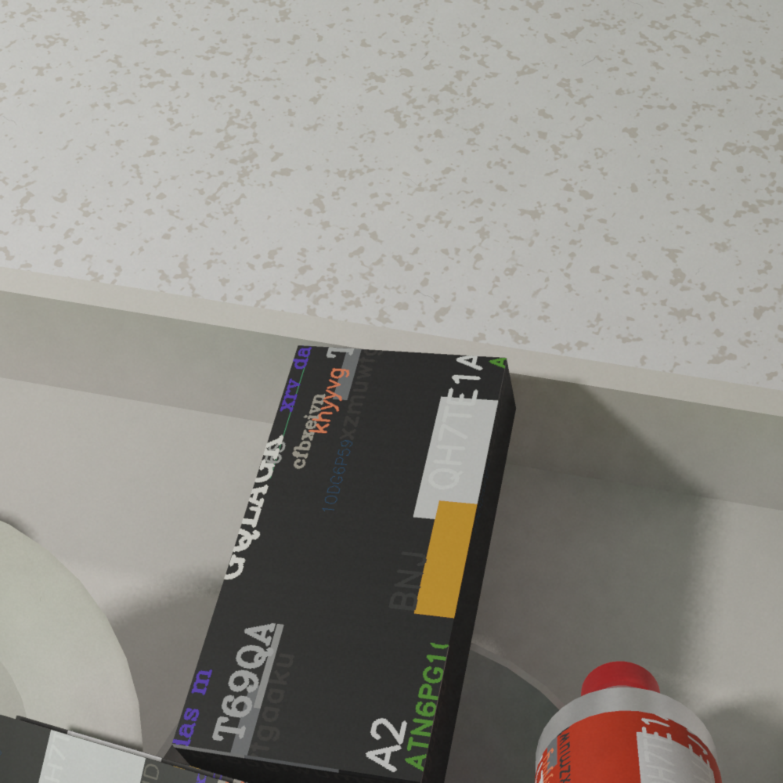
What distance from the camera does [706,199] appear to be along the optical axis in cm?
72.7

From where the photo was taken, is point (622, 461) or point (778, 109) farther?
point (778, 109)

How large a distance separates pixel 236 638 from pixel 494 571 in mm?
153

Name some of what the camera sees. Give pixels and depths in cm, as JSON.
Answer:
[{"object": "box", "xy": [355, 573], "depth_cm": 48.0}]

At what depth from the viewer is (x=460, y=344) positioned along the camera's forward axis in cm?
57.1

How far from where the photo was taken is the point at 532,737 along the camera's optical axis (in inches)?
20.07

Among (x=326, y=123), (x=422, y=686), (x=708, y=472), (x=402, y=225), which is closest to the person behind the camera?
(x=422, y=686)

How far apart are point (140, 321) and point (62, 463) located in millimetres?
87

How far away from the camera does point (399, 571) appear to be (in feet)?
1.565

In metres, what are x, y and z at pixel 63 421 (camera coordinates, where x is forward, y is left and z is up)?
(0.636, 0.162, -0.015)

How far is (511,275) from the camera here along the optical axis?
0.695 m

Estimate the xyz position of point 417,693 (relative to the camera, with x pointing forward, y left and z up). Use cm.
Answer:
(44.8, -0.9, -10.5)

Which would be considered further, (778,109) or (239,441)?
(778,109)

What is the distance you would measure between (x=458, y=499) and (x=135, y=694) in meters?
0.139

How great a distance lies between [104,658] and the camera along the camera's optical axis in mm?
467

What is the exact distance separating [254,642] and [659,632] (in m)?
0.194

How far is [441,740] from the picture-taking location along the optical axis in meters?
0.455

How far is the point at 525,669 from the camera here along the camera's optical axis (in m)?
0.557
